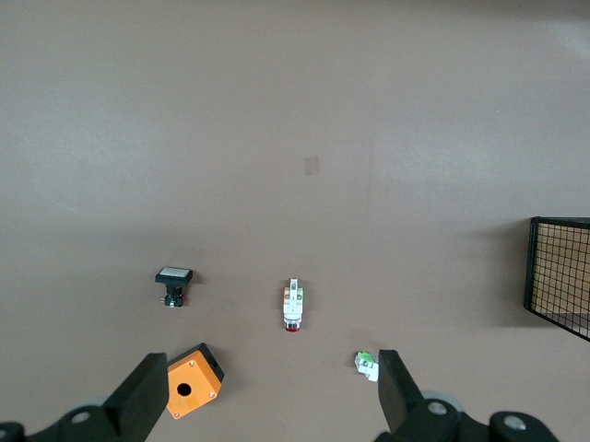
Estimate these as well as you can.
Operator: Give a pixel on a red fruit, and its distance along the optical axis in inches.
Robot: No red fruit in view, so I can't say.
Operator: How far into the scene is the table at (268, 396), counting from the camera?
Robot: About 24.2 in.
